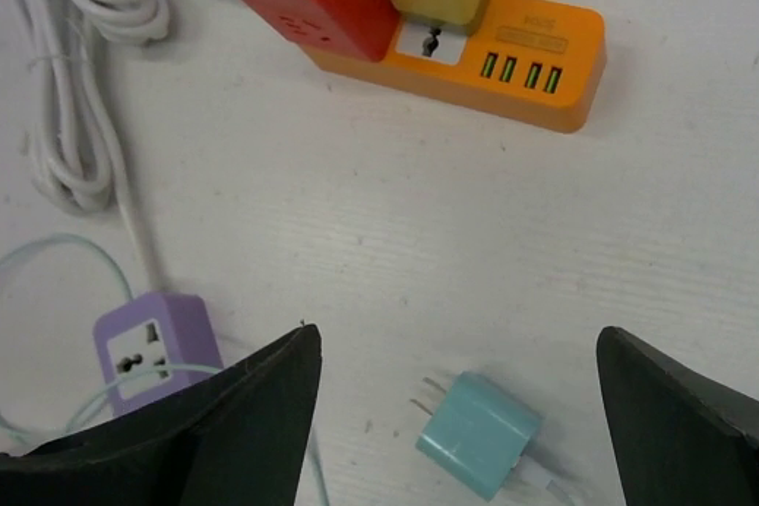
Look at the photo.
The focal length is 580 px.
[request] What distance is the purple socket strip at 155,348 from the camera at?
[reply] 293mm
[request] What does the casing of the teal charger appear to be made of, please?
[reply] Smooth plastic
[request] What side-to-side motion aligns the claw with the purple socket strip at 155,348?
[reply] Left: 157mm
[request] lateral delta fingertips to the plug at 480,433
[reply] Right: 9mm
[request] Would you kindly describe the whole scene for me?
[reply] Several electrical items lie on a pale tabletop, seen from above between two black gripper fingers. An orange power strip with a red and a yellow item on it is at the top, and a purple socket strip is at the lower left with pale cables around it. A teal charger with two prongs lies near the bottom, between the fingers.
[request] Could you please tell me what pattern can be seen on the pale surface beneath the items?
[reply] Faint wood-grain lines
